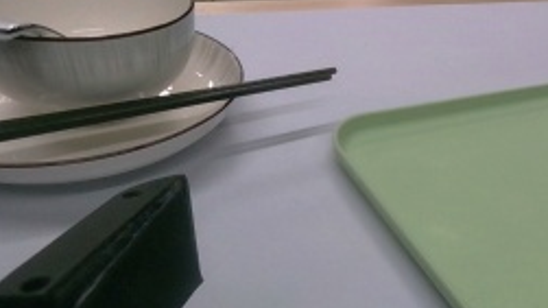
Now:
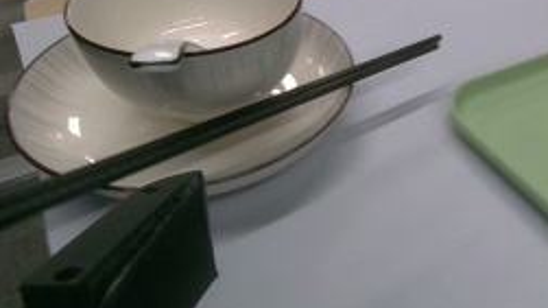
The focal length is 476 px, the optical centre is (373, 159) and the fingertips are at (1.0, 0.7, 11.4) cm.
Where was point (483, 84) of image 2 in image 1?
[374, 120]
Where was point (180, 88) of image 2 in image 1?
[38, 73]
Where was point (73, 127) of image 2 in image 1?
out of view
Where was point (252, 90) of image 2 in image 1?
[126, 90]
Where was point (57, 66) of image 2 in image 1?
out of view
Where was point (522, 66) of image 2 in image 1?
[420, 110]
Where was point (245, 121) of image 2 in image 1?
[106, 115]
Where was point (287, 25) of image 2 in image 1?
[161, 31]
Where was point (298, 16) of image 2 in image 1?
[184, 29]
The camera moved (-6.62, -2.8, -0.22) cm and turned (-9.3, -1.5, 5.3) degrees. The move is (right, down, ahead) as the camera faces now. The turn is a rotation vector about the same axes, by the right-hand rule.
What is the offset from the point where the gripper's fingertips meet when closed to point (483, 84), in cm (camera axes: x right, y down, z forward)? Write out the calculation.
In image 1: (374, 120)
Lens distortion: small
Without the rotation = (374, 120) rotated by (9.3, 1.5, -5.3) degrees = (379, 40)
Parallax in x = 379 - 483 = -104 px
Pixels from centre = 379 - 373 = 6 px
Depth = (focal length * move right - pixels from centre * move ahead) / parallax = (476 * (-6.62) - 6 * (-0.22)) / (-104) = (-3151.12 - (-1.32)) / (-104) = -3149.8 / (-104) = 30.3 cm
Right of the camera = (x - centre x) * depth / focal length = (483 - 373) * 30.3 / 476 = 7.0 cm
Down from the camera = (y - centre y) * depth / focal length = (84 - 159) * 30.3 / 476 = -4.8 cm
From the fingertips = (right, down, depth) - fingertips = (7.0, -4.8, 30.3) - (1.0, 0.7, 11.4) = (6.0, -5.5, 18.9) cm
If I closed now, would that point be between the fingertips? no
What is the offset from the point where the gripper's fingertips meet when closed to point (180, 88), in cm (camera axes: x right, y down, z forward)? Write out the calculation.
In image 1: (38, 73)
Lens distortion: small
Without the rotation = (38, 73) rotated by (9.3, 1.5, -5.3) degrees = (34, 25)
Parallax in x = 34 - 180 = -146 px
Pixels from centre = 34 - 373 = -339 px
Depth = (focal length * move right - pixels from centre * move ahead) / parallax = (476 * (-6.62) - (-339) * (-0.22)) / (-146) = (-3151.12 - 74.58) / (-146) = -3225.7 / (-146) = 22.1 cm
Right of the camera = (x - centre x) * depth / focal length = (180 - 373) * 22.1 / 476 = -9.0 cm
Down from the camera = (y - centre y) * depth / focal length = (88 - 159) * 22.1 / 476 = -3.3 cm
From the fingertips = (right, down, depth) - fingertips = (-9.0, -3.3, 22.1) - (1.0, 0.7, 11.4) = (-10.0, -4.0, 10.7) cm
If I closed now, would that point be between the fingertips? no
